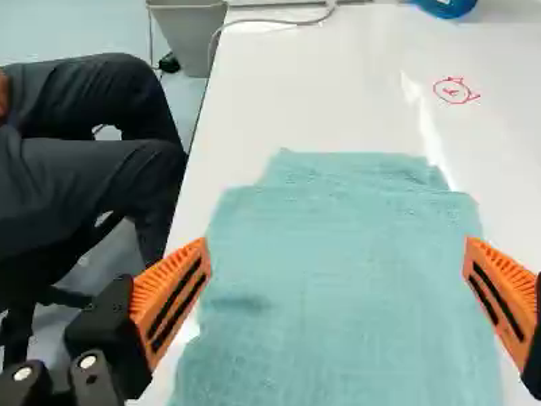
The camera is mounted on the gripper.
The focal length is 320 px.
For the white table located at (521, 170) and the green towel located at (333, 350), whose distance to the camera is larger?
The white table
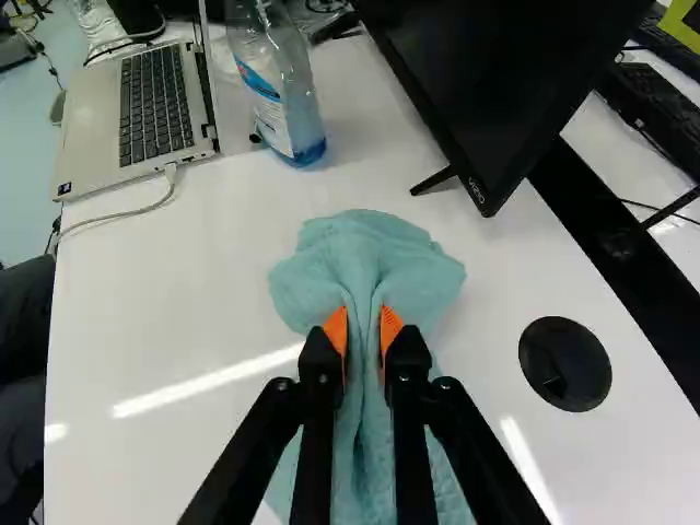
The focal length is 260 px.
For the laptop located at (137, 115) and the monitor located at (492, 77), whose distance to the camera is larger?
The laptop
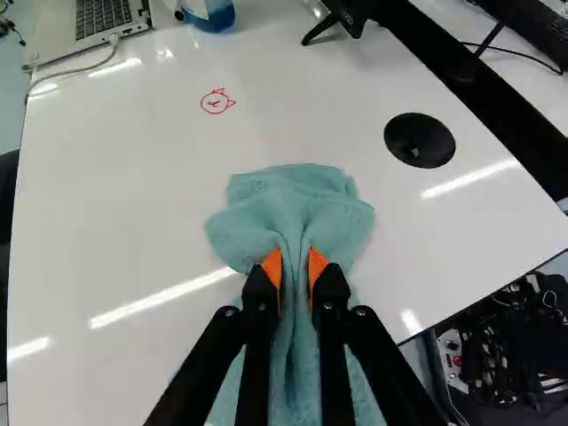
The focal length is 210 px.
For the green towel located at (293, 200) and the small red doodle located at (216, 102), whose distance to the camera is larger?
The small red doodle
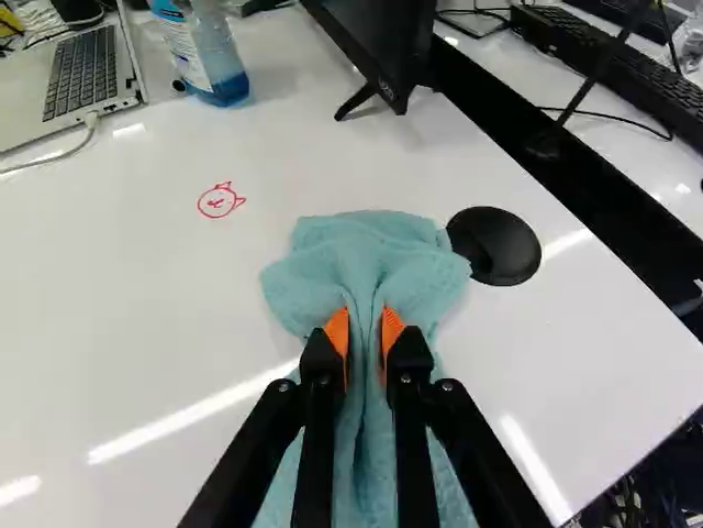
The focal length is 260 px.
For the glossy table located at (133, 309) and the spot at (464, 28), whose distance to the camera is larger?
The spot at (464, 28)
